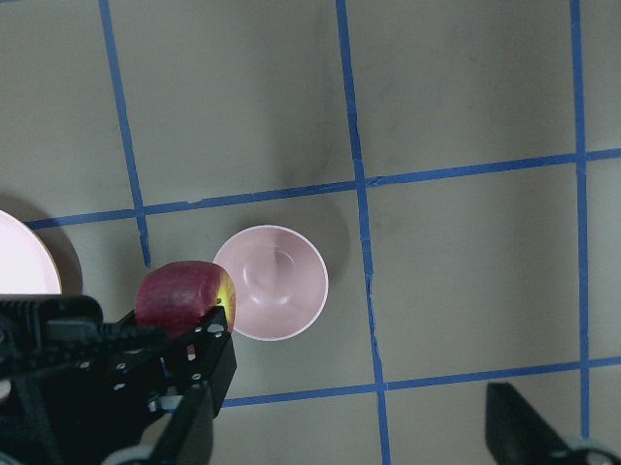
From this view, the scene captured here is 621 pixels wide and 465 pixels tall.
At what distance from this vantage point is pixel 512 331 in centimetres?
50.8

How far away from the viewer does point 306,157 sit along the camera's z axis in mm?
481

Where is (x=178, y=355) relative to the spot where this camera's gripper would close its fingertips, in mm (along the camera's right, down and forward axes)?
(-94, 17, 116)

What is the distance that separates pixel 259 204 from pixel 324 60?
0.542 ft

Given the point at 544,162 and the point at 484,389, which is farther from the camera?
the point at 484,389

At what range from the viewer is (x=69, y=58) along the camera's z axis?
0.467 metres

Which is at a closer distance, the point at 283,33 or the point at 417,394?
the point at 283,33

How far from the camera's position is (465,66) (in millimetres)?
463

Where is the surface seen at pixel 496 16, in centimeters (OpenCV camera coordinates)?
(18.7, -22.0, 45.4)

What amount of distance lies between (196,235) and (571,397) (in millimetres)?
468

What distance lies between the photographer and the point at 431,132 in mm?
474

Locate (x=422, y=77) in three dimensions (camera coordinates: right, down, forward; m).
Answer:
(0.114, -0.161, 0.465)

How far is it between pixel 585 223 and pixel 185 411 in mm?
493

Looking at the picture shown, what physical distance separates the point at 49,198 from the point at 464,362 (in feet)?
1.635

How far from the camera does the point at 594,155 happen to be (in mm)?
475

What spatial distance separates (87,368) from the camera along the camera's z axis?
229mm

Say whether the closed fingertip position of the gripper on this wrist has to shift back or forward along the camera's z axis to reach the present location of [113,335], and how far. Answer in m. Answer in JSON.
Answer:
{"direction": "forward", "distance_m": 0.083}

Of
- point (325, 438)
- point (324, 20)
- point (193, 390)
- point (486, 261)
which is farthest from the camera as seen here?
point (325, 438)

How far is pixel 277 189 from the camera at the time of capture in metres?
0.487

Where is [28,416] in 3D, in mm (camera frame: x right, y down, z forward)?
(-124, 80, 197)

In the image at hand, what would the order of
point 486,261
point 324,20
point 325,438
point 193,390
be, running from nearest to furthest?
1. point 193,390
2. point 324,20
3. point 486,261
4. point 325,438

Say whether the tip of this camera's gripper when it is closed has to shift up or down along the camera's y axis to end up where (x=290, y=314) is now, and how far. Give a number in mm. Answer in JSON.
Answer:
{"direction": "down", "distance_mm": 31}

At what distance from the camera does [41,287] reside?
50.2 centimetres

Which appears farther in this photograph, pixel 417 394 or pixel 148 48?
pixel 417 394

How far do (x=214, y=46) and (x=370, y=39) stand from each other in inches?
6.27

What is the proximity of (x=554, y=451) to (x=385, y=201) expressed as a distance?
38.8 cm

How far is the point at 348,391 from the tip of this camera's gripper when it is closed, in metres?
0.386
